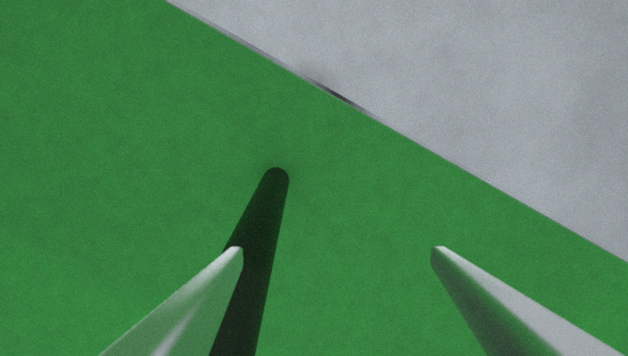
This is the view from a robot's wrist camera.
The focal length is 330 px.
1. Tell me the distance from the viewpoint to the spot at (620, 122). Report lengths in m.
Approx. 0.194 m
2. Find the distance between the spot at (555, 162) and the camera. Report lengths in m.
Approx. 0.199 m
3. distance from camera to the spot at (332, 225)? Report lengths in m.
Approx. 1.149 m
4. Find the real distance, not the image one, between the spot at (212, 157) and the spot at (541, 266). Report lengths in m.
Approx. 1.239 m
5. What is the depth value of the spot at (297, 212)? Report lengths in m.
Approx. 1.135 m
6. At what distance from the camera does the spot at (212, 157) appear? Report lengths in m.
Approx. 1.082 m
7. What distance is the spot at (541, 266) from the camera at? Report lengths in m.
Approx. 1.207 m
